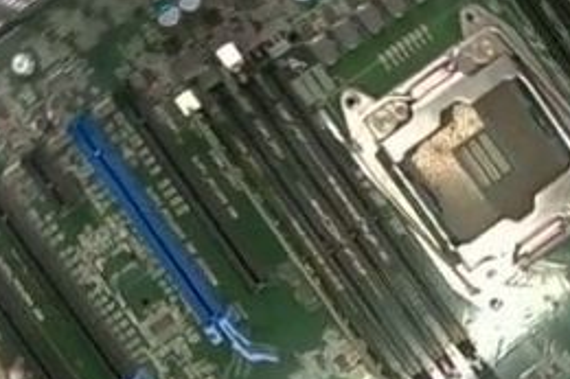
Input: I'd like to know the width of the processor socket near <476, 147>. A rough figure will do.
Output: 8cm
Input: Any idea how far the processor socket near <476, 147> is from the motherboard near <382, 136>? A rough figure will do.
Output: 4cm
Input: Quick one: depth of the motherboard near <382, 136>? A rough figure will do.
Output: 32cm
